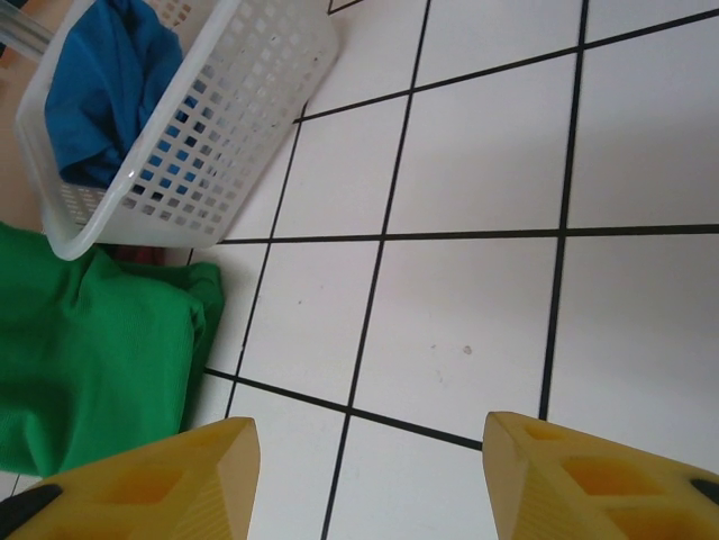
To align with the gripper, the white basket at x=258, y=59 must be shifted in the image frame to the right.
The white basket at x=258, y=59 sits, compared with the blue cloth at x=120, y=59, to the right in the photo.
